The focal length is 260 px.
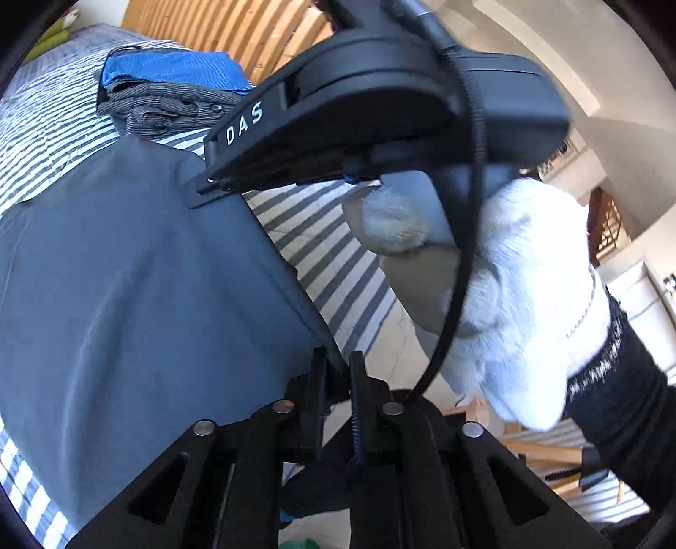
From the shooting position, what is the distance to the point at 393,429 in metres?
0.071

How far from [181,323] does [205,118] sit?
0.294m

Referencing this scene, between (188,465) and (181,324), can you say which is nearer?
(188,465)

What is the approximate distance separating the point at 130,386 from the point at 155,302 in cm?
5.6

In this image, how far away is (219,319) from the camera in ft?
0.507

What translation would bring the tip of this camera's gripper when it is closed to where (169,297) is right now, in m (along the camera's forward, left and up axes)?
(0.012, 0.108, 0.029)

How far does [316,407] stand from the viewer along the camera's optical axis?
0.271 ft

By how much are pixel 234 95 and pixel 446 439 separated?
0.432 metres

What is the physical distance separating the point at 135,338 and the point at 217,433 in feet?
0.334

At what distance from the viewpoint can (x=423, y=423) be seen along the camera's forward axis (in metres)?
0.070

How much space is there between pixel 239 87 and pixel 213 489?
0.459 m

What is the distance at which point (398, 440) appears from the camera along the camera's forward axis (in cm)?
6.7

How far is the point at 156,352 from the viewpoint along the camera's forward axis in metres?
0.126

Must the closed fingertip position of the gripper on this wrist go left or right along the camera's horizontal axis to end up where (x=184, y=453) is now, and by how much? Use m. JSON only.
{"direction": "left", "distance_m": 0.043}

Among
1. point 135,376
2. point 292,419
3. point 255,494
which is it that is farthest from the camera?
point 135,376

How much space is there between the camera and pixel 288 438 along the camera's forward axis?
6.9cm

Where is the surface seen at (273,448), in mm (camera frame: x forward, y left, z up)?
(60, 18, -44)

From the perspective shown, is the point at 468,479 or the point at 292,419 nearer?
the point at 468,479

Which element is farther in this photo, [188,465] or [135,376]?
[135,376]

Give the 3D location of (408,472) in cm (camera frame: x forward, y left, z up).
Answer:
(5.2, -1.8, -4.6)

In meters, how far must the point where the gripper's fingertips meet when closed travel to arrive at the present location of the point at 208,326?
0.084

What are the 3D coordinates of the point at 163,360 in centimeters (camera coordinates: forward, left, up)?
(12.7, 10.5, -4.3)

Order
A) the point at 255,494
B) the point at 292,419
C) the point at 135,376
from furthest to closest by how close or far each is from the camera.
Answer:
the point at 135,376 → the point at 292,419 → the point at 255,494

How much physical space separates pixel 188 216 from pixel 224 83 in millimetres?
290

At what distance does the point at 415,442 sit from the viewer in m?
0.063

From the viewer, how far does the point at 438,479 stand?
0.049 metres
